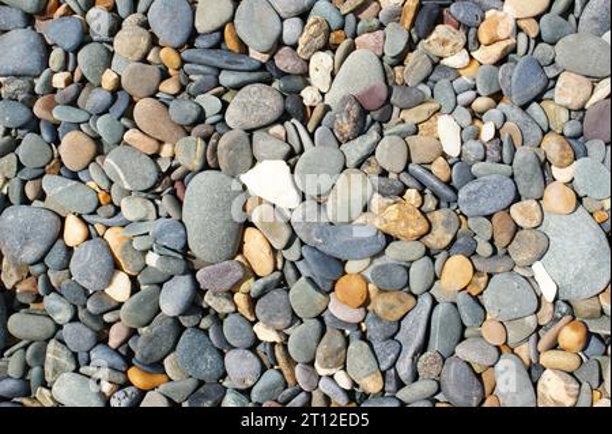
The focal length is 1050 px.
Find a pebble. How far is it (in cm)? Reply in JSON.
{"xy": [211, 217], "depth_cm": 69.5}
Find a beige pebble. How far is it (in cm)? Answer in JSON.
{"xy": [257, 252], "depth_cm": 70.0}
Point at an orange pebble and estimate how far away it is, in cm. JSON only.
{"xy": [146, 378], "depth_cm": 70.4}
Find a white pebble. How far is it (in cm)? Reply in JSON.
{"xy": [449, 135], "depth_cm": 70.0}
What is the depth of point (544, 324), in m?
0.697
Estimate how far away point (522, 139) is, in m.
0.701
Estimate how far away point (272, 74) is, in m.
0.712
